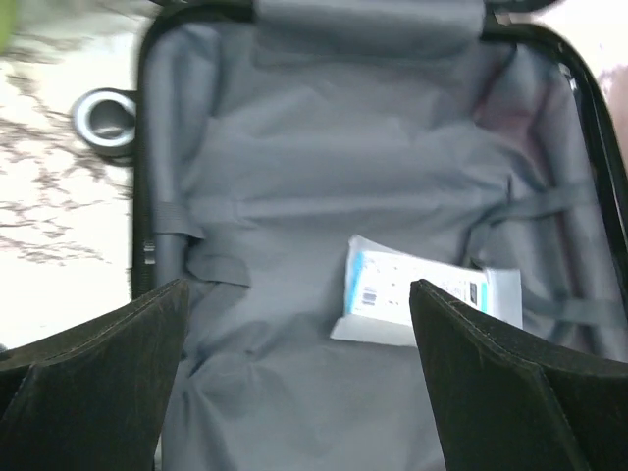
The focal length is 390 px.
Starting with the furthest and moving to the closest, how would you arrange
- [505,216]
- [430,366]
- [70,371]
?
[505,216]
[430,366]
[70,371]

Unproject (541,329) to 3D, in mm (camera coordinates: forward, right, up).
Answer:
(383, 226, -90)

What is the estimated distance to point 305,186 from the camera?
37.3cm

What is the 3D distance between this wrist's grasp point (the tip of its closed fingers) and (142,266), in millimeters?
137

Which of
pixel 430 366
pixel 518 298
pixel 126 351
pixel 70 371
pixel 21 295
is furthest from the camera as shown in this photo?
pixel 518 298

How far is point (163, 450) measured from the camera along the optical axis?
23.9 cm

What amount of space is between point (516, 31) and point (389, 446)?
0.388 meters

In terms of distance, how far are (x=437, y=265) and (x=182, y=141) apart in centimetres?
24.2

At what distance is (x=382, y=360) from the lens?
0.346m

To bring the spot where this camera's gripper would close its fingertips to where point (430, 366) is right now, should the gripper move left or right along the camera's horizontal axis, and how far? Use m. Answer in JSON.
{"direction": "right", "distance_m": 0.044}

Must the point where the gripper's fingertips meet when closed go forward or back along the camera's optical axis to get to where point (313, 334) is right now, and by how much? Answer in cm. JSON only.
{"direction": "forward", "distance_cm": 19.3}

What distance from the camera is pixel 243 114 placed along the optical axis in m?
0.372

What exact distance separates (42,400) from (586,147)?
1.448 ft

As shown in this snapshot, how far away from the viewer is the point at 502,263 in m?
0.398

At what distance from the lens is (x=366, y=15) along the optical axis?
309 millimetres

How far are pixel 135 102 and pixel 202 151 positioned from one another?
9.9cm

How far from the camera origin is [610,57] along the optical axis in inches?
21.65

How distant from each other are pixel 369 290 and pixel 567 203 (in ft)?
0.698

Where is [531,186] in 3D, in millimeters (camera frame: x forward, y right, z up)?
(402, 226, 56)

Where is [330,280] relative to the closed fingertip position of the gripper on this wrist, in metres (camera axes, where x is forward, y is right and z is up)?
(0.214, 0.019, -0.019)

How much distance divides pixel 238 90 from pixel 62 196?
182 mm

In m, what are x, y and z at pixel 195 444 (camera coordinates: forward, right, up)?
(0.281, -0.089, -0.151)

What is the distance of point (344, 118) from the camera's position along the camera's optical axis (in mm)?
396

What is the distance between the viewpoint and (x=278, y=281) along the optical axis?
1.154ft

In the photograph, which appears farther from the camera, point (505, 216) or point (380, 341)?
point (505, 216)

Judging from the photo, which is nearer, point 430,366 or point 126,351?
point 126,351

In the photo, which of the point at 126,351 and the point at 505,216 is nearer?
the point at 126,351
